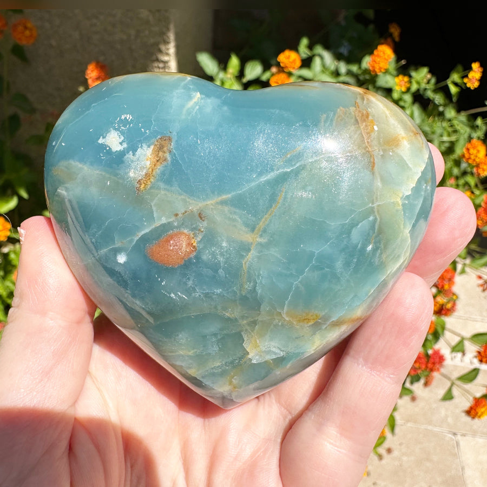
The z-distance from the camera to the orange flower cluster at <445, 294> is 59.6 cm.
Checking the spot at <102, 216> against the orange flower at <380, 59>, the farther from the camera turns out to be the orange flower at <380, 59>.
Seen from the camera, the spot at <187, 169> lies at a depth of 41.2 cm.
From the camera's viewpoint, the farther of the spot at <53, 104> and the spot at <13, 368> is the spot at <53, 104>.
